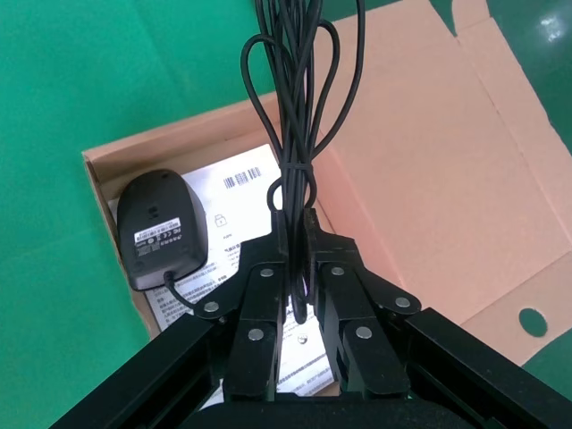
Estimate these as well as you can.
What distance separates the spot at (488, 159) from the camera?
Somewhere near 14.7 in.
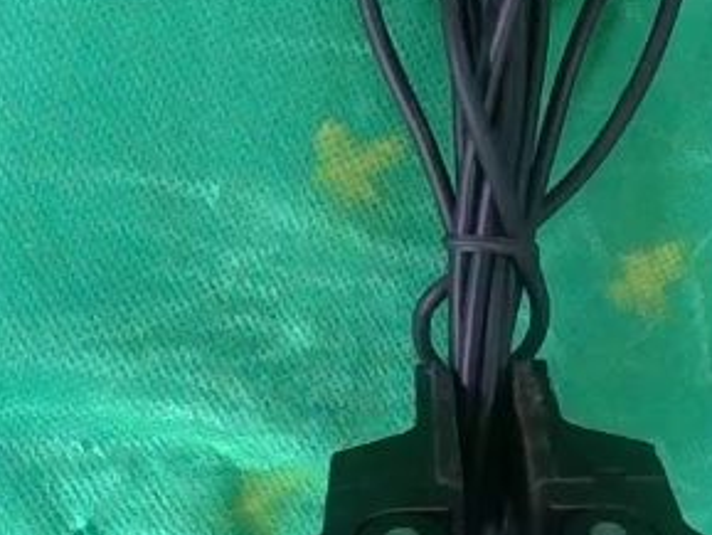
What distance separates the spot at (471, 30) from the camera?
Somewhere near 5.8 in.
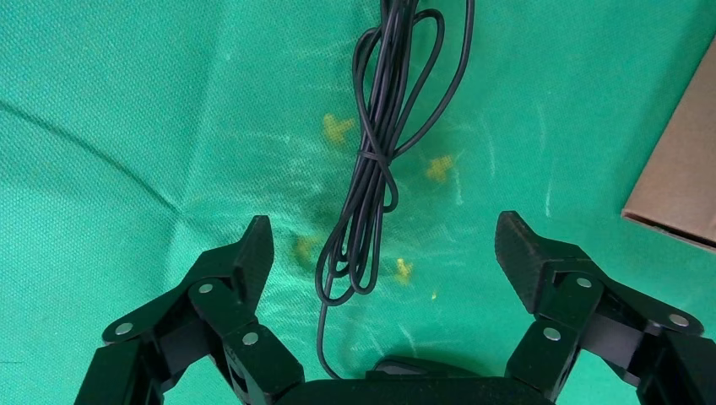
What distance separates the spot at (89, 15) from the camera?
Somewhere near 5.3 in.
